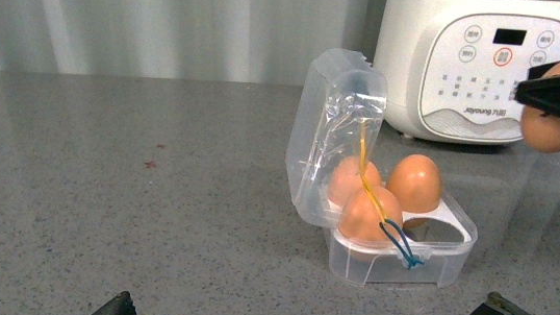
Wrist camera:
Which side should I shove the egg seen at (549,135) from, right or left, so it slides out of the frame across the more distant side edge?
Right
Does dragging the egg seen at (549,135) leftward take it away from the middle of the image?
No
